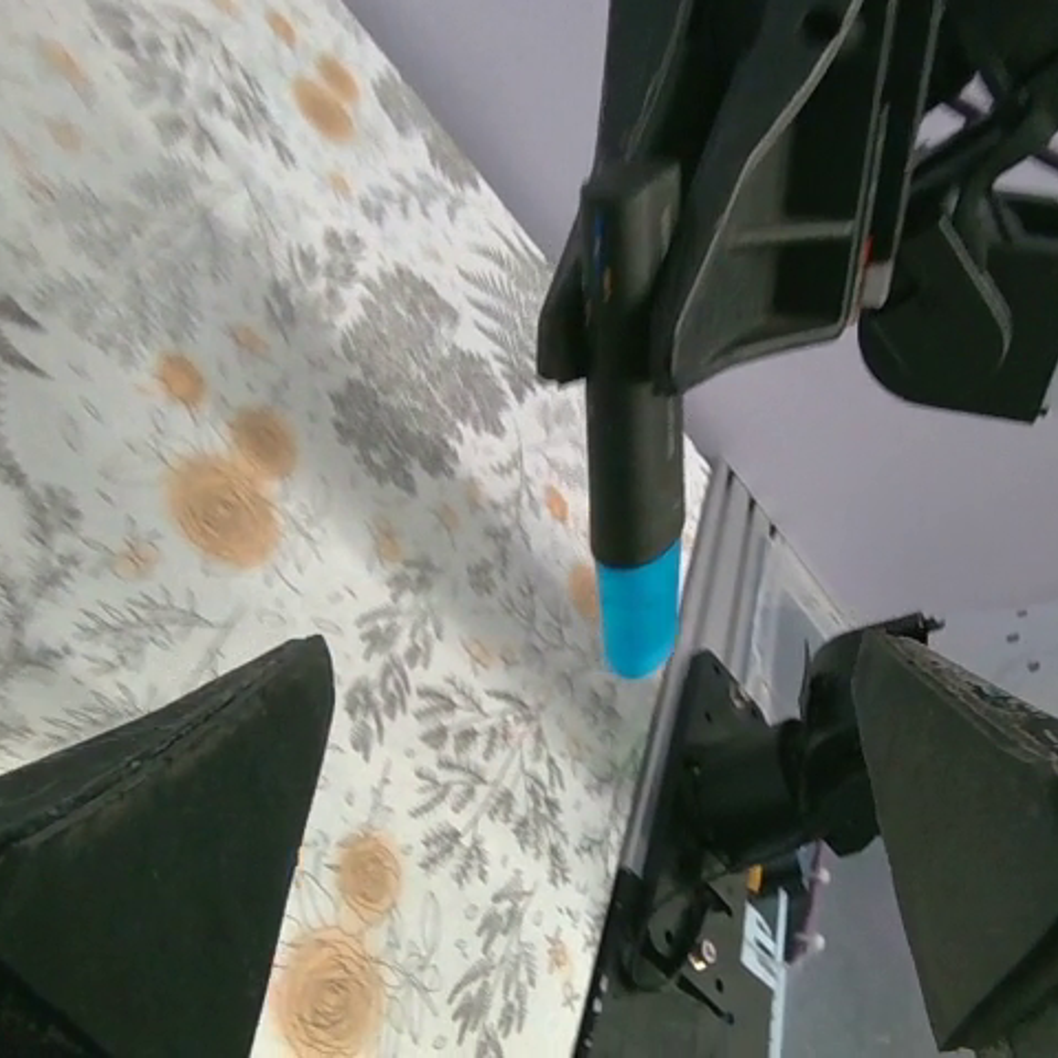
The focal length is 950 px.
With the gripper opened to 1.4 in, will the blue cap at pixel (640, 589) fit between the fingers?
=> yes
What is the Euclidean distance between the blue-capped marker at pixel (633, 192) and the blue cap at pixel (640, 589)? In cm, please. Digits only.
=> 7.6
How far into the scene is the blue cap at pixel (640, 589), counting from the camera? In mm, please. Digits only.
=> 191
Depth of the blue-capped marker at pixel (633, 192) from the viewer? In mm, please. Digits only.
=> 152
